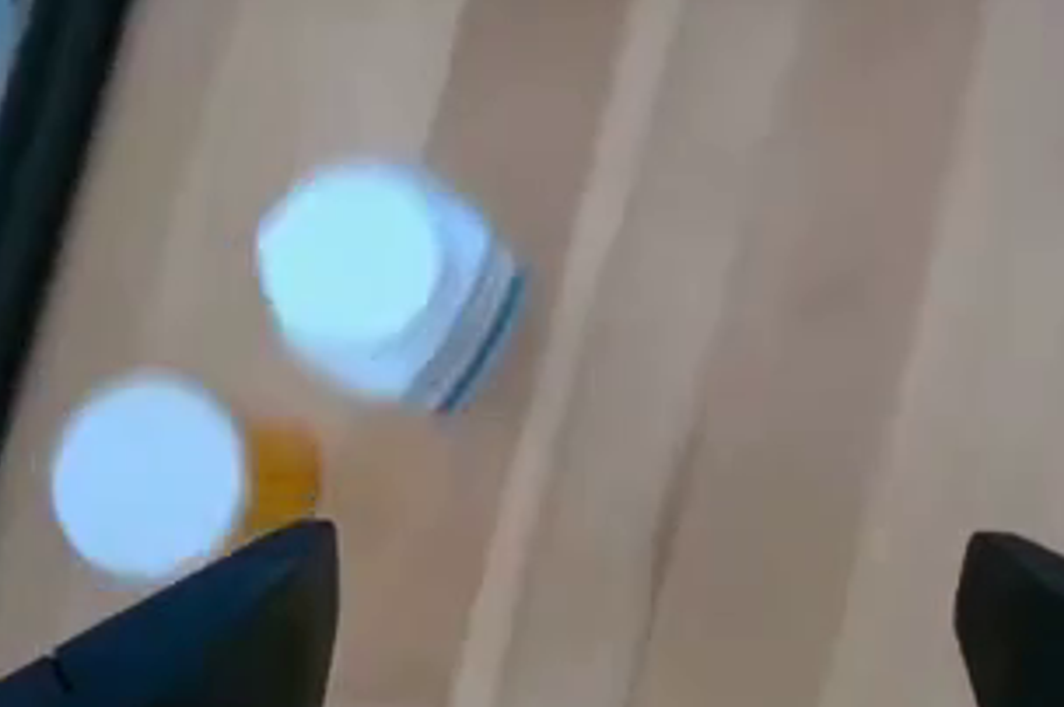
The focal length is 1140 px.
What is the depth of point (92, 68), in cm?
32.9
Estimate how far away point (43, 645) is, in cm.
32.0
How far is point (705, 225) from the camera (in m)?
0.308
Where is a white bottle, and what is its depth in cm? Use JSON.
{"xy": [386, 267], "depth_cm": 23.2}
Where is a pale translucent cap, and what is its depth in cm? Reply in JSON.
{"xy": [145, 477], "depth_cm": 25.0}
